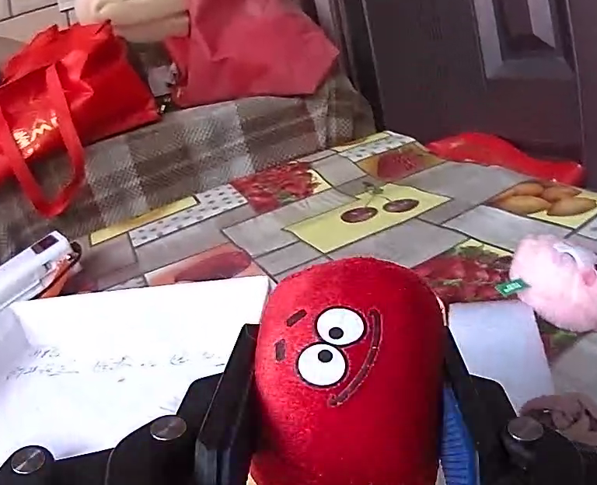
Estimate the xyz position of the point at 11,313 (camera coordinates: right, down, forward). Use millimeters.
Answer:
(-255, 64, 366)

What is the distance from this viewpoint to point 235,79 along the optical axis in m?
0.789

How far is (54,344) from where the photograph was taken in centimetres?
37.1

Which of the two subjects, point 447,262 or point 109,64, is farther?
point 109,64

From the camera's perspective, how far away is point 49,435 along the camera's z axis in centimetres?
25.9

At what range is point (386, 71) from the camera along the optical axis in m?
0.879

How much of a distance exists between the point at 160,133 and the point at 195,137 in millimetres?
61

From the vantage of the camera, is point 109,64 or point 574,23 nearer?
point 574,23

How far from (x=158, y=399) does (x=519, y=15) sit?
31.99 inches

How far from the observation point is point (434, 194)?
51.4cm

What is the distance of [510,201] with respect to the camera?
1.454 ft

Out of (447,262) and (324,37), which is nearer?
(447,262)

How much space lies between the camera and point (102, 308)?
0.357 meters

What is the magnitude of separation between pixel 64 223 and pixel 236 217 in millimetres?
349

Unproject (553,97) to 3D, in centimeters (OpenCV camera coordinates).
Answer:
(43.7, -25.0, 71.4)

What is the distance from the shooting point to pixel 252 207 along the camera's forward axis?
0.602m

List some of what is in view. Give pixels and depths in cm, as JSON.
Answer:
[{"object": "checked blanket", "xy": [193, 151], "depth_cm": 79.4}]

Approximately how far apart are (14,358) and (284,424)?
0.367 m
